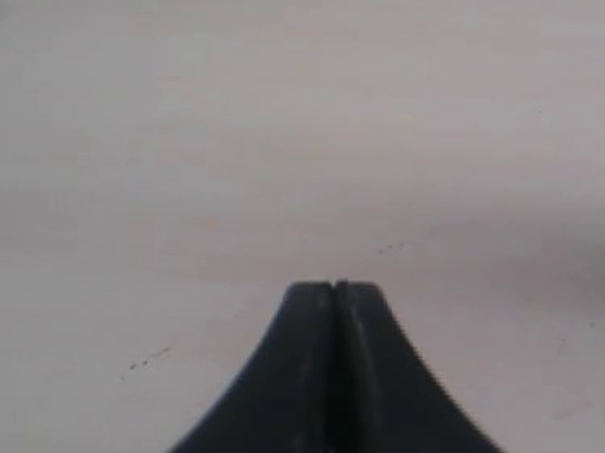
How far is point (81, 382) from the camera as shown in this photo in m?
0.338

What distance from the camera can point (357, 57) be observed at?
52.2 centimetres

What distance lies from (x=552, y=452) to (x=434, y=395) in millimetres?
241

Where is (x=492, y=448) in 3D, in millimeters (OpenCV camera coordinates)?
(18, 20, 77)

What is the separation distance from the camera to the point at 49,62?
1.737 ft

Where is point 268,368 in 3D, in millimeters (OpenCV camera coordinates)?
(-4, 16, 93)

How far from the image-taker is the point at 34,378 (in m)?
0.341

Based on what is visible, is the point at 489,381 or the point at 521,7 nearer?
the point at 489,381

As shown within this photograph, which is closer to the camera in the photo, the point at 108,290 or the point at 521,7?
the point at 108,290

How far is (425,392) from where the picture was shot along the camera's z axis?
88mm

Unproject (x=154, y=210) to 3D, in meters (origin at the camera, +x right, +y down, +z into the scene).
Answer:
(-0.076, -0.009, 0.415)

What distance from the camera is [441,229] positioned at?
396 millimetres

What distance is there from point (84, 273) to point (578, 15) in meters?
0.389

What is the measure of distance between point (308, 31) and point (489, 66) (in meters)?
0.131

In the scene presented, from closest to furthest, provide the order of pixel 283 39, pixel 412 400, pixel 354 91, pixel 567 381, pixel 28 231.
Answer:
1. pixel 412 400
2. pixel 567 381
3. pixel 28 231
4. pixel 354 91
5. pixel 283 39

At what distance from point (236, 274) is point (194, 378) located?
0.189ft

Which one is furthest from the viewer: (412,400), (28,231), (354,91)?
(354,91)

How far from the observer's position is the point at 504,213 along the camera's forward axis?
0.403 m

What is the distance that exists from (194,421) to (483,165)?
0.684 ft

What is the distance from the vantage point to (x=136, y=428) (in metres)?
0.322

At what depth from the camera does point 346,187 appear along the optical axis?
0.422m

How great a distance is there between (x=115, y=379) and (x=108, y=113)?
0.645 feet
